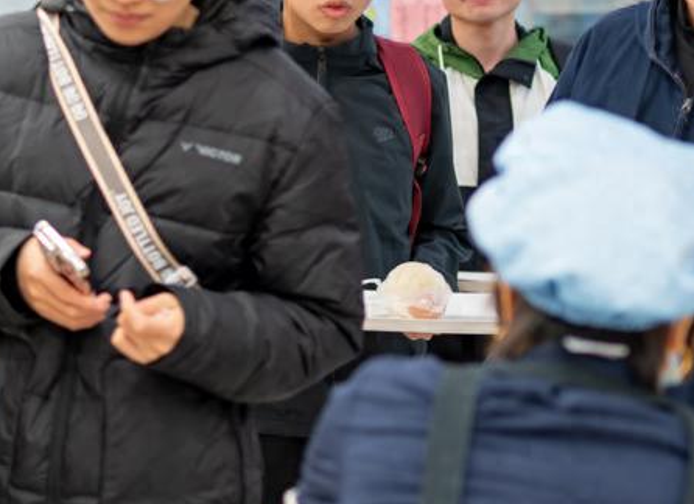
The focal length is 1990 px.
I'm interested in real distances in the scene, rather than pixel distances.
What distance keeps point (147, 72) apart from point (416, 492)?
0.99 metres

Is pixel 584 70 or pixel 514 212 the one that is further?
pixel 584 70

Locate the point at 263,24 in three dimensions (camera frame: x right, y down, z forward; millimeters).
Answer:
(-101, -276, 2398)

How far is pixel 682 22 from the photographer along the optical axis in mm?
2745

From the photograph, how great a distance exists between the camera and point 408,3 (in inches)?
229

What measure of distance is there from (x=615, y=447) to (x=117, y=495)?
930 millimetres

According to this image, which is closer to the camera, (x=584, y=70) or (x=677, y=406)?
(x=677, y=406)

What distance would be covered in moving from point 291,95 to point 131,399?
15.9 inches

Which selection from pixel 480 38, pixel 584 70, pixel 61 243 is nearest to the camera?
pixel 61 243

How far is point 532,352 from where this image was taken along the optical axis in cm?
154

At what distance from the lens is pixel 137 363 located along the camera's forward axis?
2279mm

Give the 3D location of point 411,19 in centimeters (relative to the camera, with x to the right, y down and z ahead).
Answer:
(19, -68, 582)

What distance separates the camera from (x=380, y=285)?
3370 millimetres

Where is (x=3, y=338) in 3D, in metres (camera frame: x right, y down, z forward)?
(-0.41, 0.10, 2.35)

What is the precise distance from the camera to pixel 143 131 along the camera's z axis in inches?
91.5

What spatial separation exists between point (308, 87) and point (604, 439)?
979 millimetres

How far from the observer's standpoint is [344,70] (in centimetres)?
355

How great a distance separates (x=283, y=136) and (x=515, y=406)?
887 mm

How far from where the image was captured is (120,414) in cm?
229

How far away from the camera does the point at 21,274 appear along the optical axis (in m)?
2.22

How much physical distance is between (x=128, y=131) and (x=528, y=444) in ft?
3.19

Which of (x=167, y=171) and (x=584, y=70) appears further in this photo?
(x=584, y=70)

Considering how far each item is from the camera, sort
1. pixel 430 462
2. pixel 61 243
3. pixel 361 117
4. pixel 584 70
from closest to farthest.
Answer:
pixel 430 462 < pixel 61 243 < pixel 584 70 < pixel 361 117
